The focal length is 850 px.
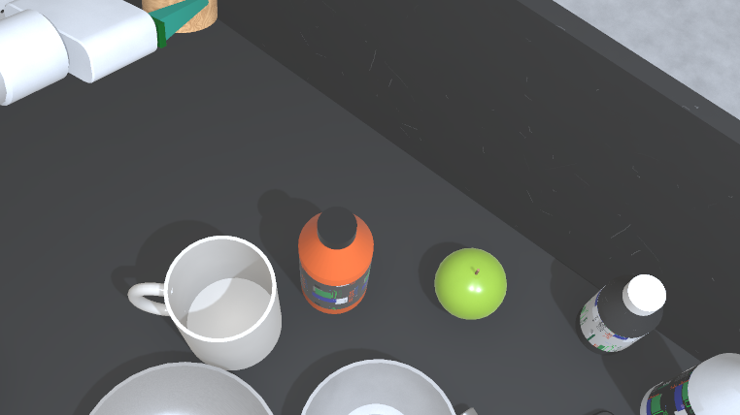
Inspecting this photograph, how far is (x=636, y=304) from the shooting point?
2.150 feet

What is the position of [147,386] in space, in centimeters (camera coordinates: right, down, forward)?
(-18.2, 14.7, 69.0)

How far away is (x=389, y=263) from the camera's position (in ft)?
2.53

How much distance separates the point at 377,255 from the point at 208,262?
15.8 cm

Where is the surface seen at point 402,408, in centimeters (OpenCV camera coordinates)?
(2.8, 17.1, 71.6)

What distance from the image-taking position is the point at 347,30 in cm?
96.5

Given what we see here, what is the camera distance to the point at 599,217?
0.92 m

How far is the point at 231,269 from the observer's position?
0.73m

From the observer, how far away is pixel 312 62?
1087 millimetres

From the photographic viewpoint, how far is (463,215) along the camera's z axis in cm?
79.4

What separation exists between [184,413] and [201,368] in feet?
0.16

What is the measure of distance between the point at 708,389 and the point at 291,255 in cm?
36.3

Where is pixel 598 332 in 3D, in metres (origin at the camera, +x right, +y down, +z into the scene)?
(0.192, 0.105, 0.711)

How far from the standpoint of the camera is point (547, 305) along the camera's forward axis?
765 millimetres

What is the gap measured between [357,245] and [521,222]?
0.45m

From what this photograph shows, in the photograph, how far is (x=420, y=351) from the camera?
29.23 inches

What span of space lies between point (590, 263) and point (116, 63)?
63.2cm
